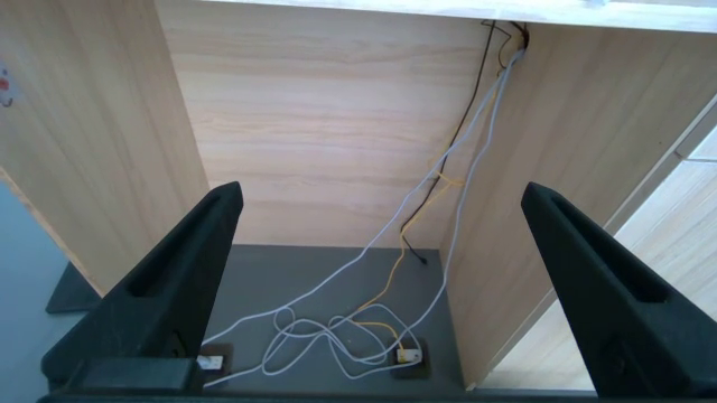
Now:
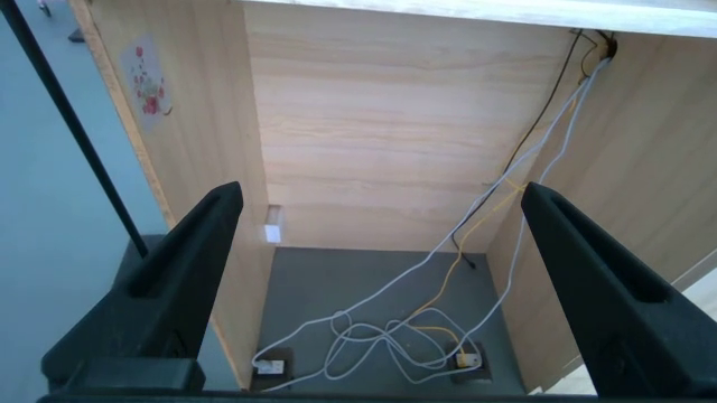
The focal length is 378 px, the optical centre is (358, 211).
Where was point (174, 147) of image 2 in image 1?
[25, 134]
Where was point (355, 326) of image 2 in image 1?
[298, 322]
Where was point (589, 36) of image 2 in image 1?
[503, 28]
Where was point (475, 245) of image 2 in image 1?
[425, 241]
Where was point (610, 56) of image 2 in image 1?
[524, 47]
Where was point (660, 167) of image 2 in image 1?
[559, 156]
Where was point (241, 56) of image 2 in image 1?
[154, 51]
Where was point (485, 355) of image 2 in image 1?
[427, 350]
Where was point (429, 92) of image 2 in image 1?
[354, 86]
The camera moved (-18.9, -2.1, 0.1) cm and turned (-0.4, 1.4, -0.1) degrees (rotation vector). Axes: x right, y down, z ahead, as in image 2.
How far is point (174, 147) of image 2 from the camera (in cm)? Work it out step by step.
Same point in image 1: (25, 134)
Lens distortion: small
Corrected for the turn = (25, 134) rotated by (0.4, -1.4, 0.1) degrees = (8, 129)
Disparity in x = 8 - 174 = -166 px
Pixels from centre = 8 - 358 = -350 px
Depth = (focal length * move right - pixels from centre * move ahead) / disparity = (378 * (-18.9) - (-350) * 0.1) / (-166) = (-7144.2 - (-35)) / (-166) = -7109.2 / (-166) = 42.8 cm
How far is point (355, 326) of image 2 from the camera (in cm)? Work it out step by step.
Same point in image 1: (298, 322)
Lens distortion: small
Corrected for the turn = (298, 322) rotated by (0.4, -1.4, 0.1) degrees = (288, 319)
Disparity in x = 288 - 355 = -67 px
Pixels from centre = 288 - 358 = -70 px
Depth = (focal length * move right - pixels from centre * move ahead) / disparity = (378 * (-18.9) - (-70) * 0.1) / (-67) = (-7144.2 - (-7)) / (-67) = -7137.2 / (-67) = 106.5 cm
